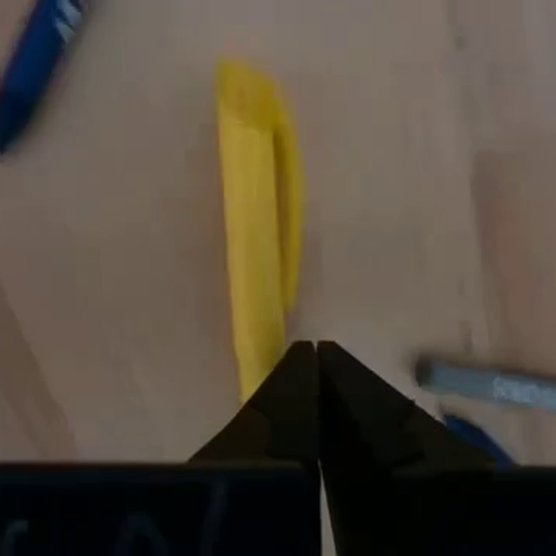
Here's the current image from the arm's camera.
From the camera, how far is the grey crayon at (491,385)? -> 12.6 centimetres.
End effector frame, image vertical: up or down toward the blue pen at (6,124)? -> Up.
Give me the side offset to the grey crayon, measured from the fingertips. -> Right 4.4 centimetres.
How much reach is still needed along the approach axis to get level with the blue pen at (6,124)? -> 0.5 centimetres.
